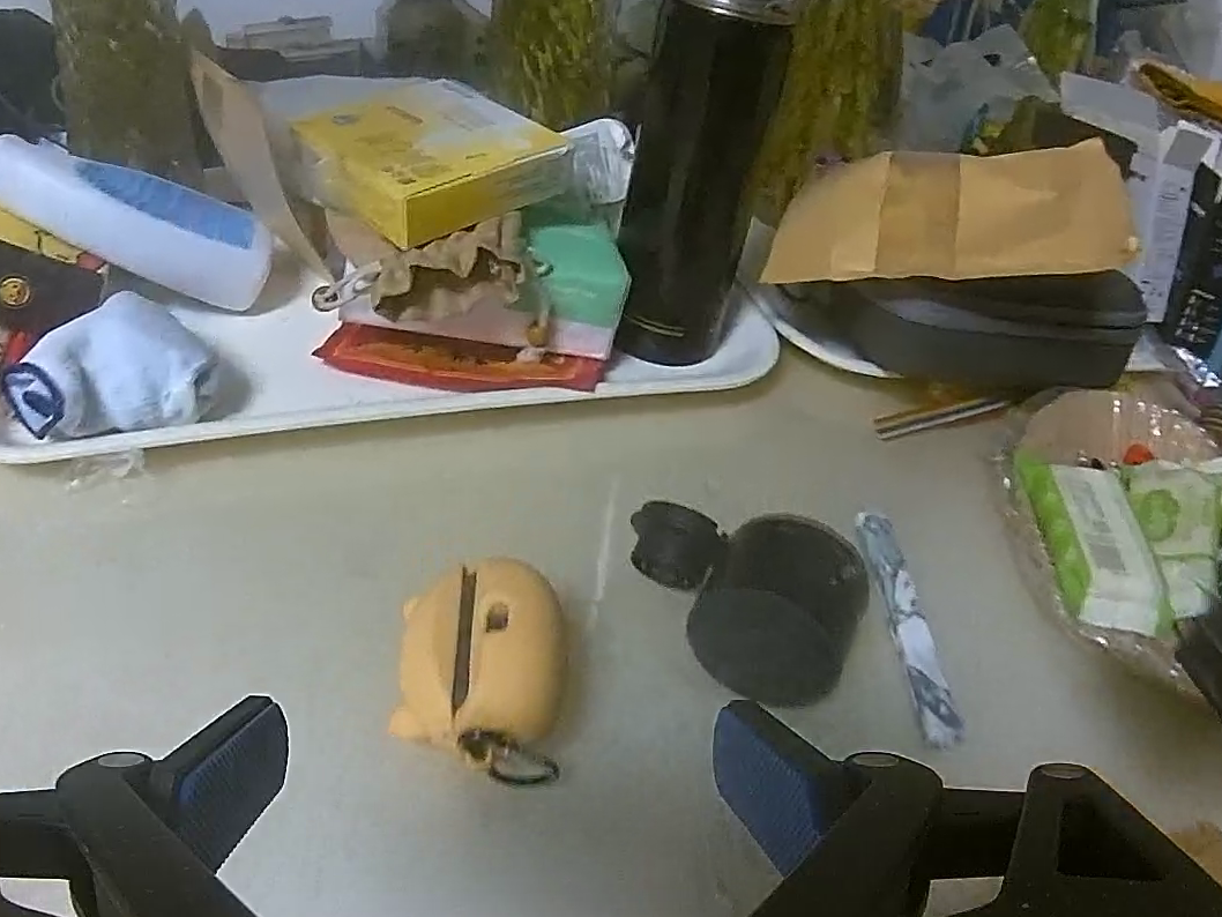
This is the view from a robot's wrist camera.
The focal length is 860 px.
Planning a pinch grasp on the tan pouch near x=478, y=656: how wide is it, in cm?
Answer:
5.3 cm.
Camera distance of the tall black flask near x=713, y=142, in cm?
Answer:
36.2 cm.
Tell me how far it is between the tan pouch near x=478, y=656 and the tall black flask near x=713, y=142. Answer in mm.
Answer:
261 mm.
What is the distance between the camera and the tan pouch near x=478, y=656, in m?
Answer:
0.257 m.
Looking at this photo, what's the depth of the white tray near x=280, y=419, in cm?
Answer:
36.3 cm.
